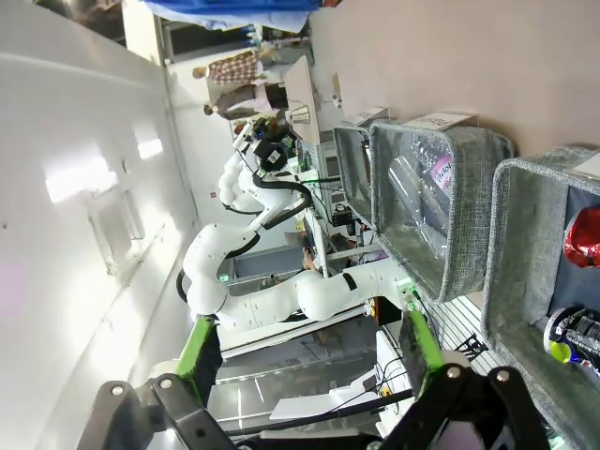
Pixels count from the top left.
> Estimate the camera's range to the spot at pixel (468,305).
30.1 in
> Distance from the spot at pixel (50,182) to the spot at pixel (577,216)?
99.6 in
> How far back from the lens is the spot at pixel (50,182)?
72.2 in
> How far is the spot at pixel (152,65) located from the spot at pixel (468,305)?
206.4 in
